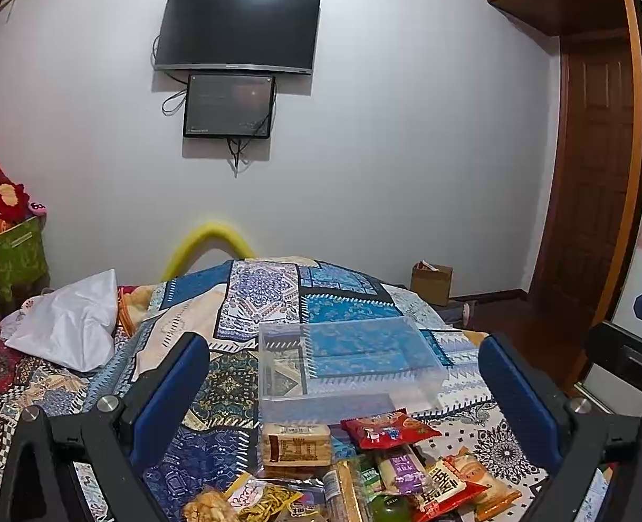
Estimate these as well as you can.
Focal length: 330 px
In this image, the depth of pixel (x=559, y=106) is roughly 1.63 m.
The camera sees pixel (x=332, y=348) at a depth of 0.58 m.
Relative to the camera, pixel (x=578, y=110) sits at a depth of 1.45 m.
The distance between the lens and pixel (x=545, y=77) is 1.60 m.
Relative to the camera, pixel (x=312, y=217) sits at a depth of 1.60 m.
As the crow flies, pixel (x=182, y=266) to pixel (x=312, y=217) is 0.70 m.
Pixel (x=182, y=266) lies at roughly 1.51 m from the camera.
